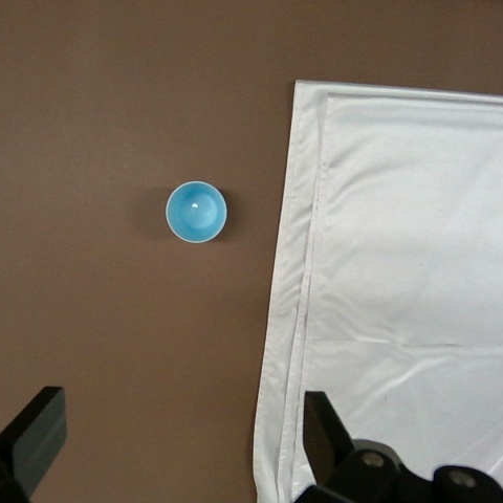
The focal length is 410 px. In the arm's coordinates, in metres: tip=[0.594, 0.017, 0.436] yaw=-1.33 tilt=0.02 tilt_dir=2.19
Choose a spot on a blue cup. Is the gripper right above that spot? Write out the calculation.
Blue cup: pixel (197, 206)
Spot straight below the gripper: (211, 269)
Offset right in the picture ≈ -0.018 m
Offset up in the picture ≈ 0.091 m
Picture right, in the arm's axes = (cos(yaw), sin(yaw)) = (cos(-1.33), sin(-1.33)) = (0.238, -0.971)
Picture up, in the arm's axes = (-sin(yaw), cos(yaw)) = (0.971, 0.238)
Move = offset right * picture right + offset up * picture up = -0.018 * (0.238, -0.971) + 0.091 * (0.971, 0.238) = (0.084, 0.039) m
Target = tip + move = (0.594, 0.017) + (0.084, 0.039) = (0.678, 0.056) m
Length of the move = sqrt(0.084^2 + 0.039^2) = 0.093 m
Lined up (within 0.02 m)? 0.093 >= 0.02, so no
